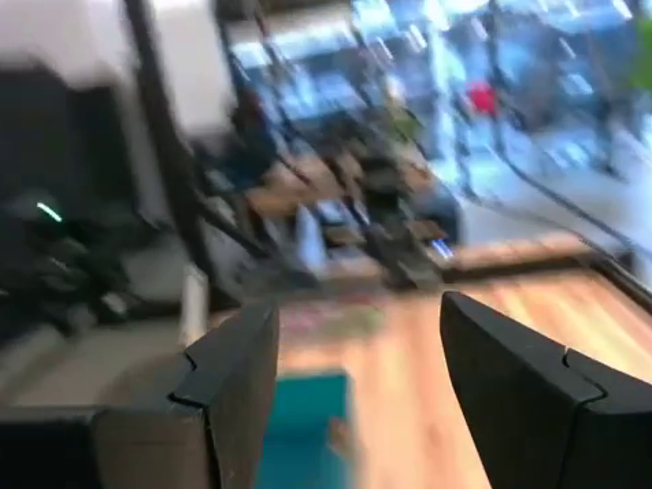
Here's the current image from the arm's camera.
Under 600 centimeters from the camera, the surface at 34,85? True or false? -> true
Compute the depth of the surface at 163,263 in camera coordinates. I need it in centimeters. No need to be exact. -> 103 centimeters
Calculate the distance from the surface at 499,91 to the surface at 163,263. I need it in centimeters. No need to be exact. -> 449 centimeters
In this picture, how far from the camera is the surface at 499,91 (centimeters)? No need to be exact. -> 460 centimeters
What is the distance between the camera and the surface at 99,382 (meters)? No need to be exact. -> 0.74 meters
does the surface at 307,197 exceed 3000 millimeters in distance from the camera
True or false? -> false
